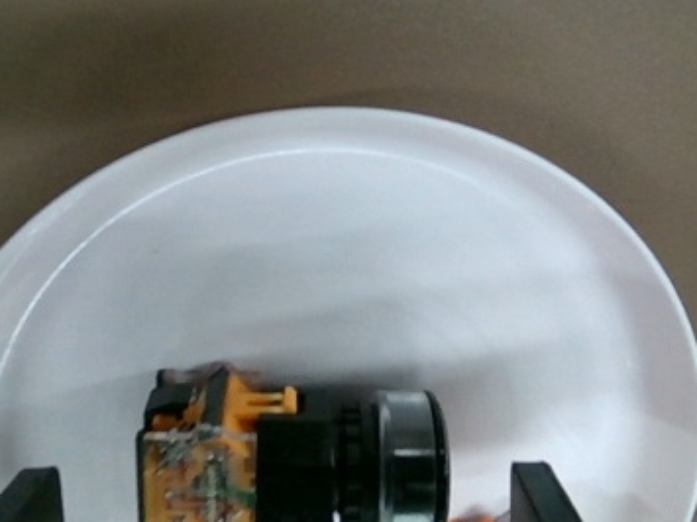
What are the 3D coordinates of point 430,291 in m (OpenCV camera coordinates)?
(0.020, 0.007, 0.184)

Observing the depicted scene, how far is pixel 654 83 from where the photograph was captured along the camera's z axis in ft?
0.582

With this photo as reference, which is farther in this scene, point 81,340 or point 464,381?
point 464,381

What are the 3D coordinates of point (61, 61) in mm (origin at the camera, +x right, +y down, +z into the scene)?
(-61, -42, 157)

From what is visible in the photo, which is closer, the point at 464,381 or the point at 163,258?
the point at 163,258

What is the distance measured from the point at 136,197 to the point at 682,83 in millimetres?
129

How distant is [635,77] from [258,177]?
9.1 cm

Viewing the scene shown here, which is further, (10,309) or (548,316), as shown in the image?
(548,316)

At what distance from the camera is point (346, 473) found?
175 millimetres

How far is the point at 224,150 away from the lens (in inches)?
6.34

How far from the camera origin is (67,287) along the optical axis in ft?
0.550

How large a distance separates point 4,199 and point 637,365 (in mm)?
158

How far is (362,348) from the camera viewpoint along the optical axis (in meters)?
0.188

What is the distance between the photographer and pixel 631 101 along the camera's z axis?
178mm

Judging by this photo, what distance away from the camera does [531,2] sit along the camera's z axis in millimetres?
166

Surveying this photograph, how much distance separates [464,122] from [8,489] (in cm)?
12.1

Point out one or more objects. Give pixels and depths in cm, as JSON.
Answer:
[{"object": "small white plate", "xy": [293, 220], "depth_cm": 17.2}, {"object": "orange switch", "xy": [293, 485], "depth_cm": 17.1}]

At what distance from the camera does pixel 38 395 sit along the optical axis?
0.580 feet
